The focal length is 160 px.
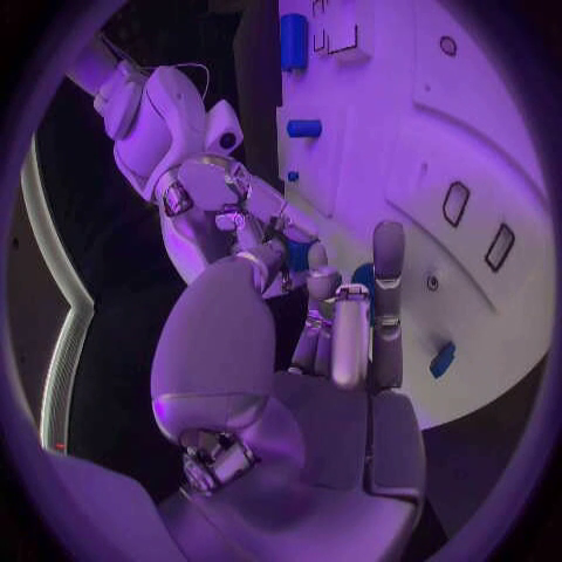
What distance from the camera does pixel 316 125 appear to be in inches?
5.66

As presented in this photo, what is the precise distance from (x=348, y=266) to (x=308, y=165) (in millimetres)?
124

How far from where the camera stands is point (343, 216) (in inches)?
7.16

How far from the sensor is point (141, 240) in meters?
0.96

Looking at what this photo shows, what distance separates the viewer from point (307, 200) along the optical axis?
23.1 cm

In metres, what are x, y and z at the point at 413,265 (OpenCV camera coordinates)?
(0.117, -0.011, 0.111)

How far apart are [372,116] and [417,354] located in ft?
0.62

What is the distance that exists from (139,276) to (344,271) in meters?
1.42

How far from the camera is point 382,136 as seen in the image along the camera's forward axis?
9.7cm

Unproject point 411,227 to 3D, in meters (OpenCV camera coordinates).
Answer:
(0.109, -0.036, 0.104)

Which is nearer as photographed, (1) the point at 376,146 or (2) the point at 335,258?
(1) the point at 376,146

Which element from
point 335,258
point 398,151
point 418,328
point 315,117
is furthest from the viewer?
point 335,258

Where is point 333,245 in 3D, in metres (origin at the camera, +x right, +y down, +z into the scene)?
(0.075, -0.042, 0.223)

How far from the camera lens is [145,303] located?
0.83 meters

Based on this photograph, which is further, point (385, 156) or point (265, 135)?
point (265, 135)

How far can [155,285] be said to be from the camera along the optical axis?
0.93 meters

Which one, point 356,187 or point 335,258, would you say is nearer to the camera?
point 356,187

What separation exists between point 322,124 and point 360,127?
54 millimetres

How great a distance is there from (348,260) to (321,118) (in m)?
0.15

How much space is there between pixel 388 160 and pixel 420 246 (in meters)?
0.06

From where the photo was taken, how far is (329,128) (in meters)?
0.14

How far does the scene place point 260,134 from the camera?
344 millimetres

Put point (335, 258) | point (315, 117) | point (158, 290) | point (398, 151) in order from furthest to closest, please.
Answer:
point (158, 290)
point (335, 258)
point (315, 117)
point (398, 151)
